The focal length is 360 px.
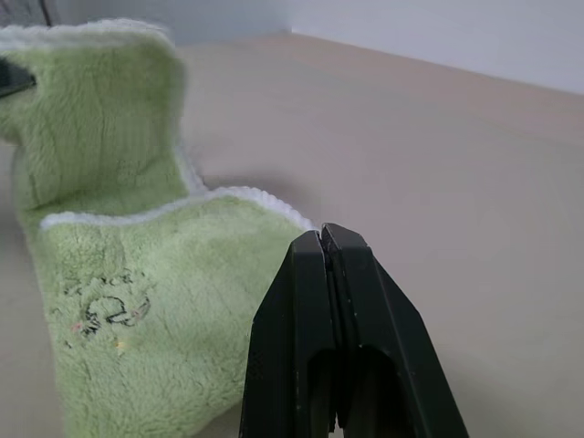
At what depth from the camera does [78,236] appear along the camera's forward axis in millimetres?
166

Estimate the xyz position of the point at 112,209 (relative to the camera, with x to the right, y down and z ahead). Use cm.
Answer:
(-9.8, -0.5, 20.1)

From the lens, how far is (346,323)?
0.06 metres

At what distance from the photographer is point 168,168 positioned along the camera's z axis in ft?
0.73

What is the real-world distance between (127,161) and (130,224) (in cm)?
4.8

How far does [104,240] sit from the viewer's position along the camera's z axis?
16.8 cm

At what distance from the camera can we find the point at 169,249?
16.5 cm

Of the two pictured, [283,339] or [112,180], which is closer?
[283,339]

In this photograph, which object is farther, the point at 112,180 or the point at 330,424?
the point at 112,180

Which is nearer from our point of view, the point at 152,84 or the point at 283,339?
the point at 283,339

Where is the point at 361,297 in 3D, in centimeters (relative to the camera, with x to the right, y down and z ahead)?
(1.3, 1.4, 6.5)

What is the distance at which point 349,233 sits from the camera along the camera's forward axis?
0.09 metres

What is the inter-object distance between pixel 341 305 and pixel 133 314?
104mm

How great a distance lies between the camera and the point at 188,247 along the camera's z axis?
164 mm

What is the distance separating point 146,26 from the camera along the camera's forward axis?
0.17m

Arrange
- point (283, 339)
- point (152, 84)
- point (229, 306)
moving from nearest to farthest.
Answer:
point (283, 339) < point (229, 306) < point (152, 84)

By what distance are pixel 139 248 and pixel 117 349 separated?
0.167ft

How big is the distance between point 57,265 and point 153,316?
0.06 metres

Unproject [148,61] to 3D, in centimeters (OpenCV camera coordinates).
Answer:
(-6.9, -7.8, 17.8)

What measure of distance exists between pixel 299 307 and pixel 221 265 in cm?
9.3

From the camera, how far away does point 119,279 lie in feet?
0.51

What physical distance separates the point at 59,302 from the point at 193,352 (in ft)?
0.23

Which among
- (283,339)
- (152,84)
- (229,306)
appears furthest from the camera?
(152,84)
